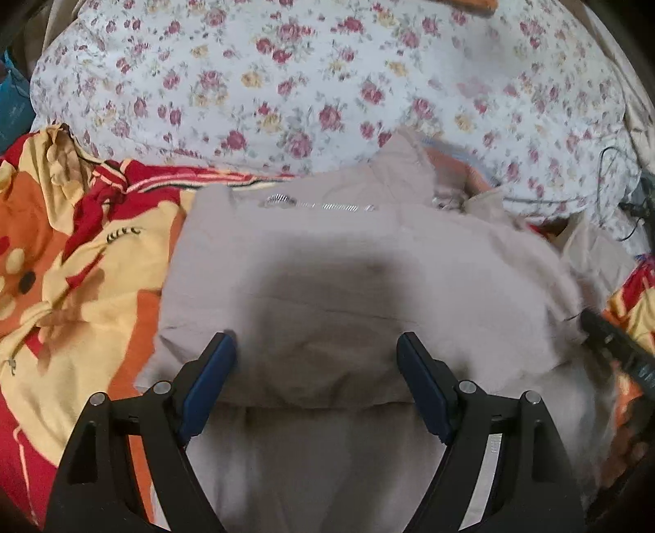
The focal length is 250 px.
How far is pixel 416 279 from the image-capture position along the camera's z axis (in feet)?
0.50

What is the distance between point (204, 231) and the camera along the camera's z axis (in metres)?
0.17

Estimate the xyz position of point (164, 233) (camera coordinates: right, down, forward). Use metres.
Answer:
(-0.134, -0.031, 0.194)

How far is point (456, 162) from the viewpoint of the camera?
0.770 ft

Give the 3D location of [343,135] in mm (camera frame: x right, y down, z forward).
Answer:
(31, -147, 250)

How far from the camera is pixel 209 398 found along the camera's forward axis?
8.2 centimetres

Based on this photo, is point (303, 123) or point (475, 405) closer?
point (475, 405)

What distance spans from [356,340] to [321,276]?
4.4 cm

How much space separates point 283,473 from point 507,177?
387 mm

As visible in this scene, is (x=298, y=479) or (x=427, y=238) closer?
(x=298, y=479)

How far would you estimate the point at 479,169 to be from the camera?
0.23 metres

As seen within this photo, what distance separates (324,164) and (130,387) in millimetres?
278

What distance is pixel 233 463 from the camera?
0.09m

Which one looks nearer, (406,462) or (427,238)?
(406,462)

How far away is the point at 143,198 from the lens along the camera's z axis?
24.8 centimetres

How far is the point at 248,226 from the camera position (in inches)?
6.85

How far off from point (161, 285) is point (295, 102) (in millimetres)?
228

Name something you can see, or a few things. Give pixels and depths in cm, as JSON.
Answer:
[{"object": "beige jacket", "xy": [327, 287], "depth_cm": 14.6}, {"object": "silver zipper", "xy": [319, 203], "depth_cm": 21.3}]
